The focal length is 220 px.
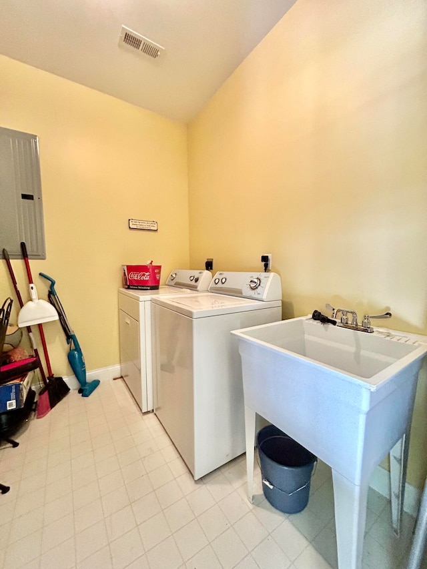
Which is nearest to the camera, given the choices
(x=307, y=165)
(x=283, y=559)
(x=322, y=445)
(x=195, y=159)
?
(x=322, y=445)

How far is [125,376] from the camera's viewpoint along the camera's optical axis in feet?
7.02

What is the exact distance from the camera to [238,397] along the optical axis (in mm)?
1271

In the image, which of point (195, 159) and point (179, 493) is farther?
point (195, 159)

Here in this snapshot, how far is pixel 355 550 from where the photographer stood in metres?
0.65

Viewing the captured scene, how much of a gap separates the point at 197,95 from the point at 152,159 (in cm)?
74

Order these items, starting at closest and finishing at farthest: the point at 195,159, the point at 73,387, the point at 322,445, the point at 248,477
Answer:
1. the point at 322,445
2. the point at 248,477
3. the point at 73,387
4. the point at 195,159

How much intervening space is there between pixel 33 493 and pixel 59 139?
8.21 feet

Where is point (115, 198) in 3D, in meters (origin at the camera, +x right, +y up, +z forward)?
(-0.97, 0.86, 2.21)

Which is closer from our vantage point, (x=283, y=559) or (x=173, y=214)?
(x=283, y=559)

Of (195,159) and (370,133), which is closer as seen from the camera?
(370,133)

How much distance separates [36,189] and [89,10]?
1258mm

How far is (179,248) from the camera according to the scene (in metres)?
2.66

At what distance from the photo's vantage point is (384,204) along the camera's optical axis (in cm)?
106

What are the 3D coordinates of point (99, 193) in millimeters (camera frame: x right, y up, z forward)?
(-1095, 875, 2127)

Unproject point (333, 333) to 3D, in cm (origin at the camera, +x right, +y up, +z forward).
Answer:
(62, -25, 114)

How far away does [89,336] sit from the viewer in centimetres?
216

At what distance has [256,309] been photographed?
1324mm

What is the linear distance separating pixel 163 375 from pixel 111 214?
64.2 inches

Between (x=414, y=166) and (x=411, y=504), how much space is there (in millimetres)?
1537

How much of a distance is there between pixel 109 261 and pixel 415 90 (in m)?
2.36

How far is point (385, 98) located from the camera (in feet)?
3.39

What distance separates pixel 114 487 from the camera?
1147mm
